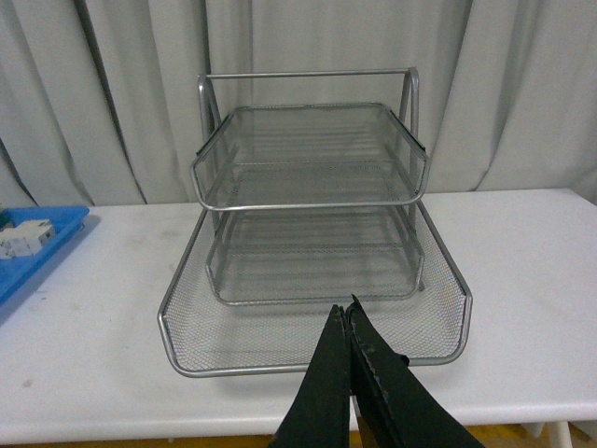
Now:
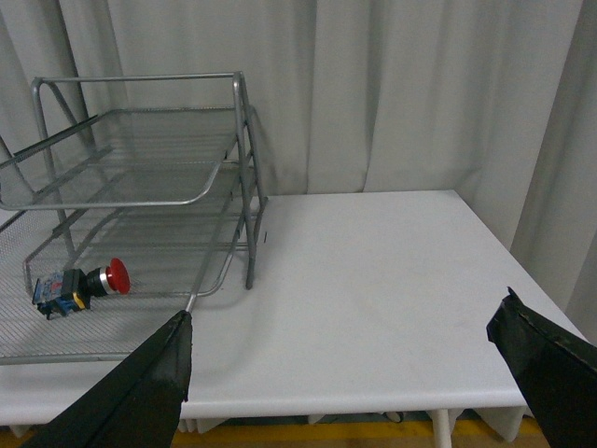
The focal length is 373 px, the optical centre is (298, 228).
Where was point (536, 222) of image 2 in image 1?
hidden
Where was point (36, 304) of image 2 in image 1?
moved
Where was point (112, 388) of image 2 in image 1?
on the gripper
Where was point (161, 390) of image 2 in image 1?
on the gripper
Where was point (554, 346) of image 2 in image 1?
on the gripper
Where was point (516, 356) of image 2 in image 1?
on the gripper
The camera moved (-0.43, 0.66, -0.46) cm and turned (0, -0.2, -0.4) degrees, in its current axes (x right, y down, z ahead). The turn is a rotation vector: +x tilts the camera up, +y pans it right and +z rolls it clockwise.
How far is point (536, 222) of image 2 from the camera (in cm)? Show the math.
Match in image 1: hidden, so can't triangulate
Depth by eye ≈ 76.3 cm
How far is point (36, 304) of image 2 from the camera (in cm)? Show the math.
Match in image 1: it moved, so can't triangulate
Depth by eye ≈ 34.3 cm
